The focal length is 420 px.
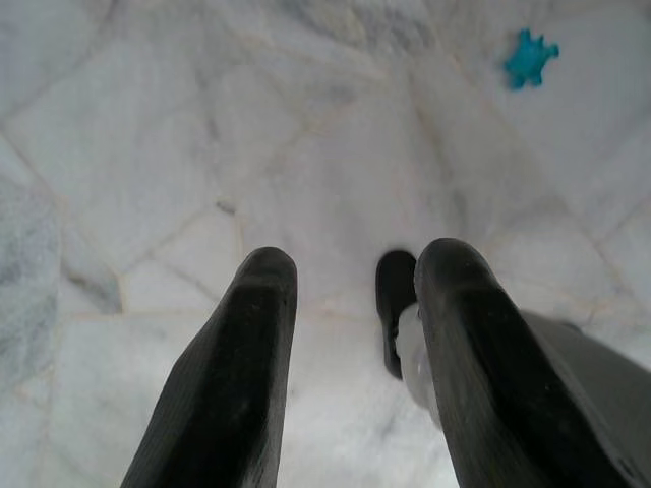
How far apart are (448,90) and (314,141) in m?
0.23

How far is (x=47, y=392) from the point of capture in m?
0.66

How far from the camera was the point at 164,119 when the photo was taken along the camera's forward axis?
661mm

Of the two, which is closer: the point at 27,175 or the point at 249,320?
the point at 249,320

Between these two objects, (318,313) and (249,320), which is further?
(318,313)

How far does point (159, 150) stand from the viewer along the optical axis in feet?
2.17

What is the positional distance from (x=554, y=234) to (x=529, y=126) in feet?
0.57

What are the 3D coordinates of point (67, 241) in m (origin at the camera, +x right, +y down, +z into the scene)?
(-0.419, -0.002, 0.660)

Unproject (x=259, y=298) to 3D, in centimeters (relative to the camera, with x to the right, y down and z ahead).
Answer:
(-1.2, 1.0, 7.3)

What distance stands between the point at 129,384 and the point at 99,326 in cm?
10.4

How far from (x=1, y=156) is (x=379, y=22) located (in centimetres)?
63.7

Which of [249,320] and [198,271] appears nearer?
[249,320]

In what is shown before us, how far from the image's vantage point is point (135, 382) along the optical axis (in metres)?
0.66

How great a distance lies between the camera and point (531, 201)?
0.65 metres

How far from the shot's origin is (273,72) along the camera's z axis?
2.160 ft

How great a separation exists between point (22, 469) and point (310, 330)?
506 mm

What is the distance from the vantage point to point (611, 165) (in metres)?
0.66

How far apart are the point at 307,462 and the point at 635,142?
0.72 metres

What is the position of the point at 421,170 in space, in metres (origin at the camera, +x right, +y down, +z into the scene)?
(0.144, -0.114, 0.653)

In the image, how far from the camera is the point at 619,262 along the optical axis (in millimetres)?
656

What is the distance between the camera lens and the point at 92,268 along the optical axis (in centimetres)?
65.8
